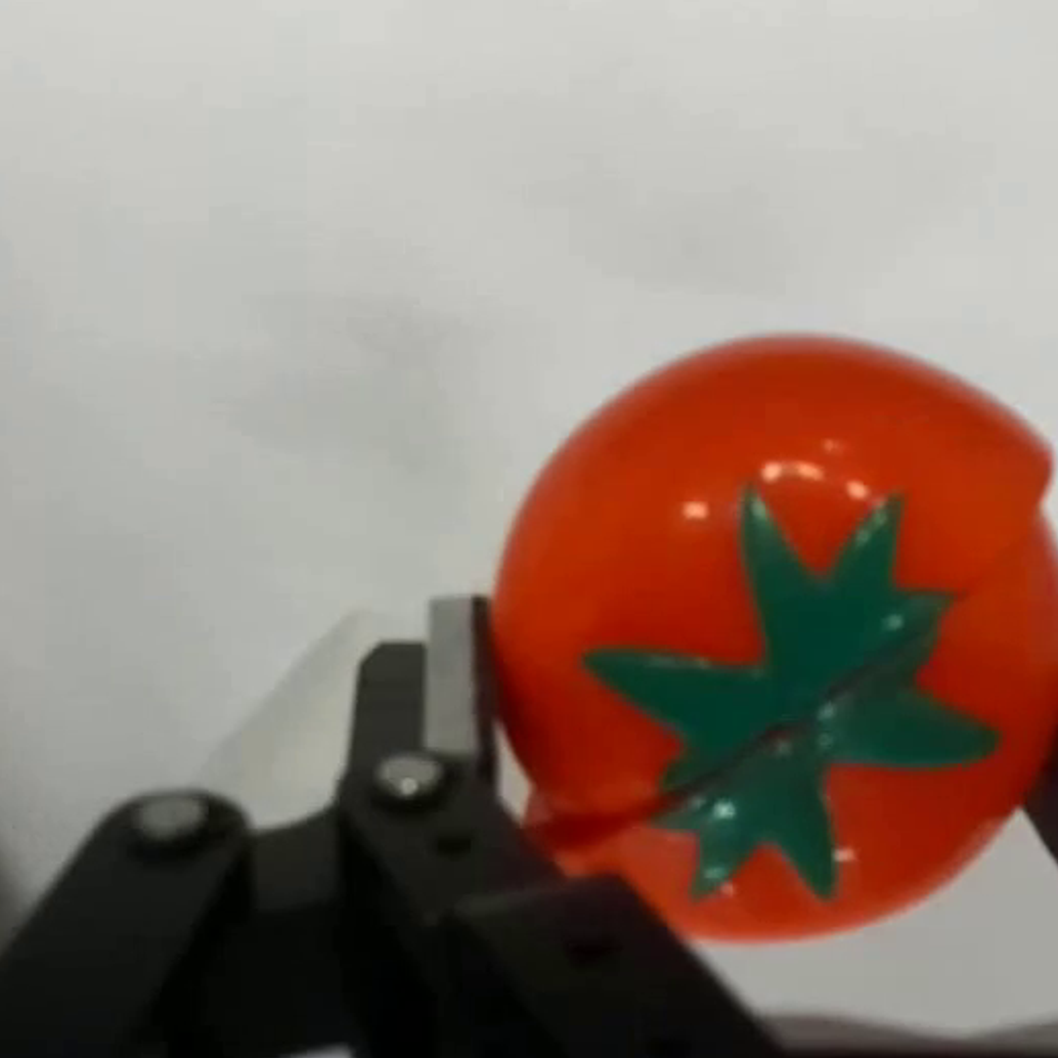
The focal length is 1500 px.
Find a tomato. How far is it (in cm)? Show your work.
Pixel: (784, 627)
Opposite edges: (738, 341), (829, 930)
Apparent span = sqrt((829 - 738)^2 + (930 - 341)^2) = 596 px
Actual span: about 6.0 cm
Depth = focal length * actual span / apparent span = 1500 * 6.0 / 596 = 15.1 cm
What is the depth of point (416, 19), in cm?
22.3
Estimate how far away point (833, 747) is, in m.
0.144
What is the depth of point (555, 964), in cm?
9.4
